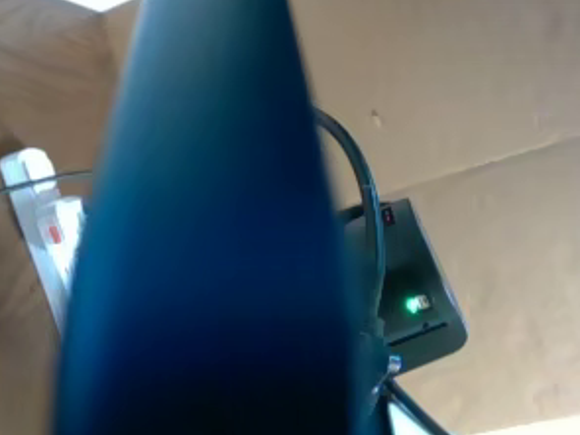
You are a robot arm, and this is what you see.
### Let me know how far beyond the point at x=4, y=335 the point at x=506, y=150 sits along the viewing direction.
approx. 418 millimetres

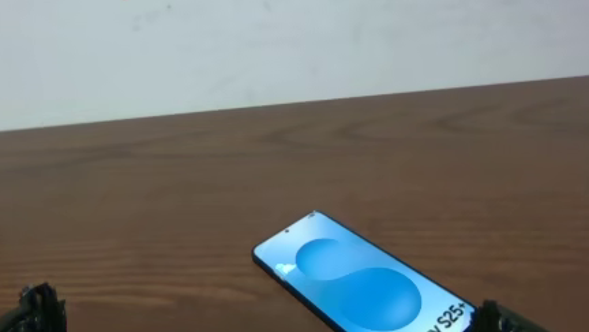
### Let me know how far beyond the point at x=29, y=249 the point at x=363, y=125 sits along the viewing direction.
approx. 160 millimetres

